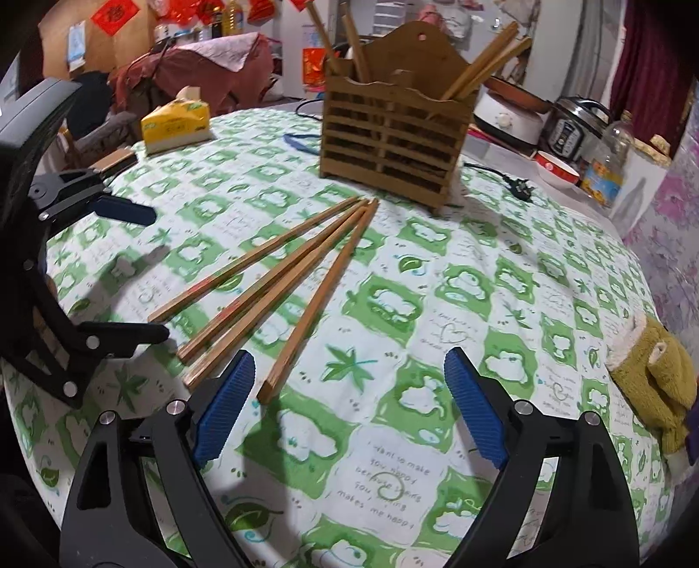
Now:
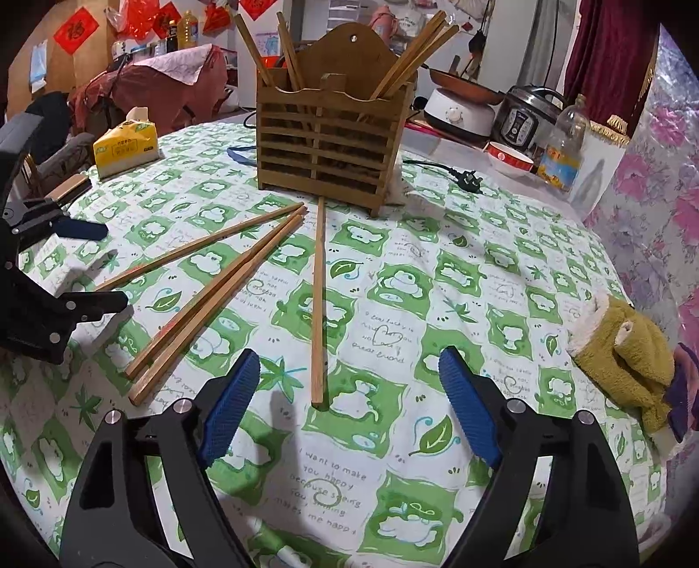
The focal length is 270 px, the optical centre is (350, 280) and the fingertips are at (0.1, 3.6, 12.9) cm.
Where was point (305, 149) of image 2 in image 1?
[372, 142]
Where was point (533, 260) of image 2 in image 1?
[579, 274]
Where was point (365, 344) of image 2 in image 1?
[434, 340]
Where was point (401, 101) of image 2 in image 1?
[471, 104]
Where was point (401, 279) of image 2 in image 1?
[465, 280]
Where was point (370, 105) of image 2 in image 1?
[441, 106]
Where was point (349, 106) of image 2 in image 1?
[420, 104]
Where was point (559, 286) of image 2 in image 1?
[601, 302]
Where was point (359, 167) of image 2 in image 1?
[425, 165]
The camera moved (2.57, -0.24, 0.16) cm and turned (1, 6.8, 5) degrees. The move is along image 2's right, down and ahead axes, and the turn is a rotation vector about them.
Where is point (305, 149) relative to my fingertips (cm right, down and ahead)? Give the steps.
In image 1: (372, 142)
Lens distortion: too large to triangulate
Estimated depth ~ 24.1 cm
Right of the camera ~ -4.4 cm
Down from the camera ~ -12.9 cm
From the fingertips = (right, down, depth) - fingertips = (-4.4, -12.9, 24.1) - (0.1, 3.6, 12.9) = (-4.5, -16.5, 11.2) cm
Would closing now pinch that exact spot? no
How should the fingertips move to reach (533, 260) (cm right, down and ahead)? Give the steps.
In image 1: (579, 274)
Lens distortion: too large to triangulate
Estimated depth ~ 25.2 cm
Right of the camera ~ 20.7 cm
Down from the camera ~ -2.2 cm
From the fingertips = (right, down, depth) - fingertips = (20.7, -2.2, 25.2) - (0.1, 3.6, 12.9) = (20.6, -5.8, 12.3) cm
Would closing now pinch that exact spot? no
